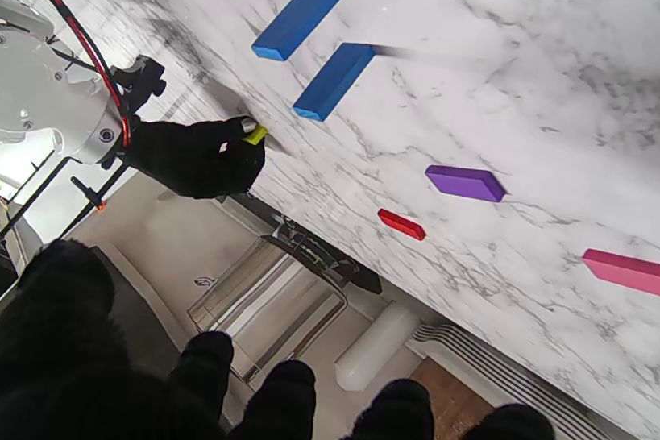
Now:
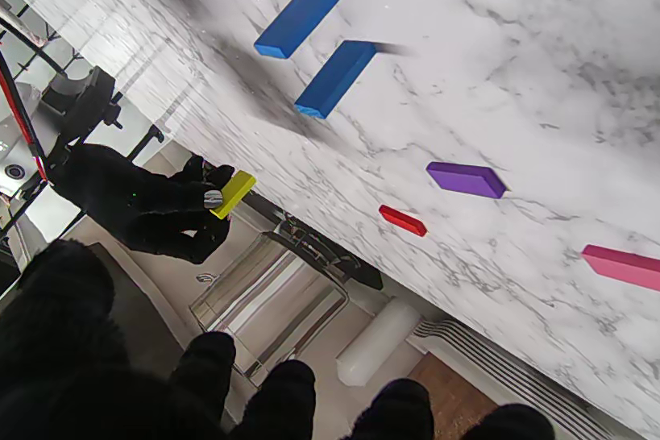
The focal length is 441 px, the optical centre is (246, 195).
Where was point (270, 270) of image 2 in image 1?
[268, 274]
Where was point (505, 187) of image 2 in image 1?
[505, 190]
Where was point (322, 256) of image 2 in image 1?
[321, 260]
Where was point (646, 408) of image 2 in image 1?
[647, 414]
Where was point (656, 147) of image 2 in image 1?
[657, 150]
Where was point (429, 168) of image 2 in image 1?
[428, 171]
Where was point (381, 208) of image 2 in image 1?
[380, 211]
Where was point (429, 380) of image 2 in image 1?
[428, 383]
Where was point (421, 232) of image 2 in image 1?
[420, 236]
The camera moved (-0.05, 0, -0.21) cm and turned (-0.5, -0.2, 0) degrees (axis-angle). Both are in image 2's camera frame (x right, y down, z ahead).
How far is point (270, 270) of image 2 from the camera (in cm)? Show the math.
Same point in image 1: (268, 274)
Lens distortion: small
Without the rotation = (268, 274) rotated by (0.5, 0.2, 0) degrees = (270, 270)
Disparity in x = 270 − 270 = 0 px, too small to triangulate
Estimated depth ≈ 90.1 cm
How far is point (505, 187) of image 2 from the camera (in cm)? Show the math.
Same point in image 1: (505, 190)
Lens distortion: small
Without the rotation = (505, 190) rotated by (0.5, 0.2, 0) degrees = (507, 186)
Disparity in x = 507 − 505 = 2 px, too small to triangulate
Estimated depth ≈ 23.8 cm
